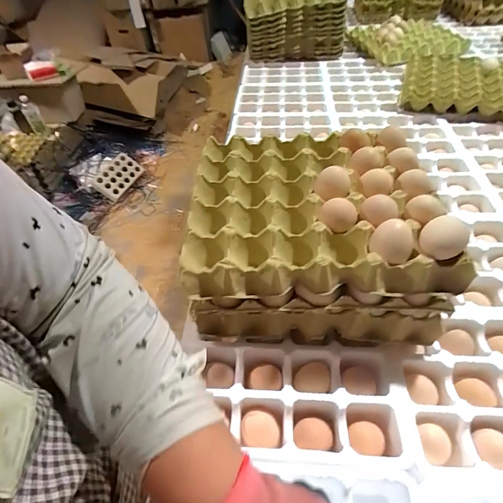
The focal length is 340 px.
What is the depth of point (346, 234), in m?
0.375
